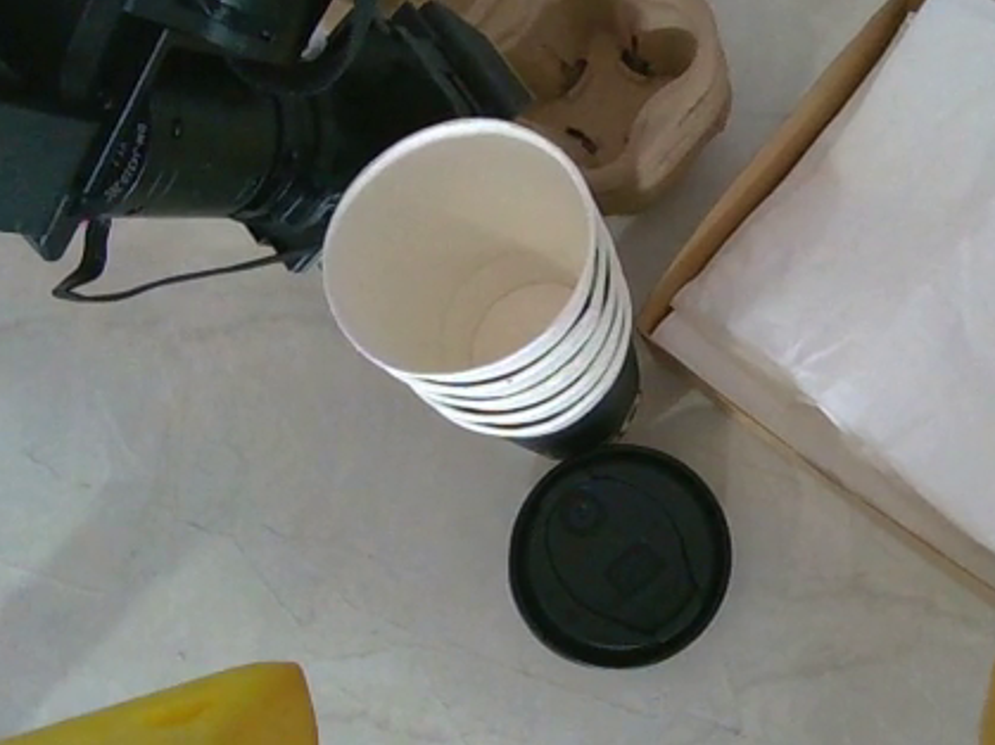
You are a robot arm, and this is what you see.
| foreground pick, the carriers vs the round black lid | round black lid |
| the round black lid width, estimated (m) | 0.087 |
